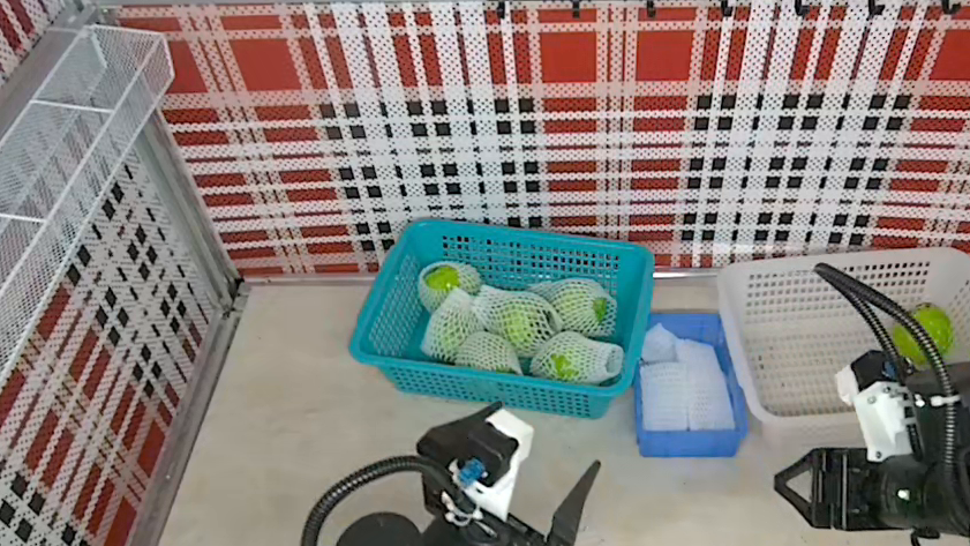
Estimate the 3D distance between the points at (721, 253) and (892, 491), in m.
0.67
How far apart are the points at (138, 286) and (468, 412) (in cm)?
43.9
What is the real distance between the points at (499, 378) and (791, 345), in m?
0.40
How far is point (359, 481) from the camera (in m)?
0.50
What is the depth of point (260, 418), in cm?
109.2
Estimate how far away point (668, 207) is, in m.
1.21
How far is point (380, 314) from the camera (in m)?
1.08
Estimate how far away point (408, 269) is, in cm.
115.8
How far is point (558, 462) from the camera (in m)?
1.05
